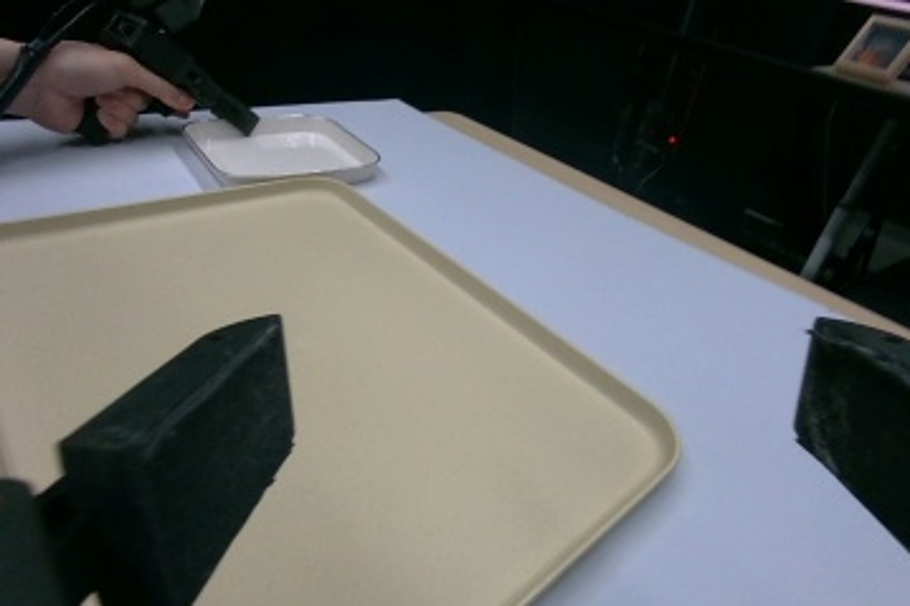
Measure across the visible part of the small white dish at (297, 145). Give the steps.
True span ≈ 16.3 cm
Opposite edges: (196, 148), (371, 148)
Span in pixels = 371 - 196 = 175 px
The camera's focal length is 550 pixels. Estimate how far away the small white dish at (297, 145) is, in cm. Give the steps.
Depth = focal length · true span / span in pixels = 550 · 16.3 / 175 = 51.2 cm
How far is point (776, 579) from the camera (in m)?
0.239
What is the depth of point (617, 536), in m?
0.244
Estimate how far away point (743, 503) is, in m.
0.271
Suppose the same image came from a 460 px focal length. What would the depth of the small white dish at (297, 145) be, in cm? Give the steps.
Depth = focal length · true span / span in pixels = 460 · 16.3 / 175 = 42.8 cm
